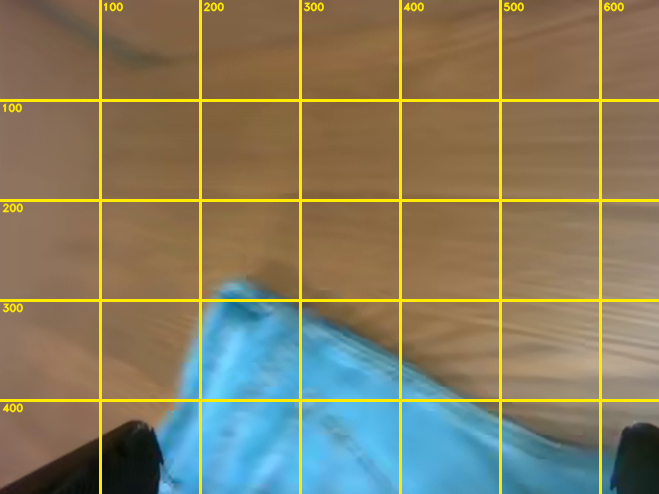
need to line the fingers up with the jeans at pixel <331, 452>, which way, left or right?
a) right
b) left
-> b)
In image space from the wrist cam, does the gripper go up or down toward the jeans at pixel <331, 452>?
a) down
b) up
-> a)
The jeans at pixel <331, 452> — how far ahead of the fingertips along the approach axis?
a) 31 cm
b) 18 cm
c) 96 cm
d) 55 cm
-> b)
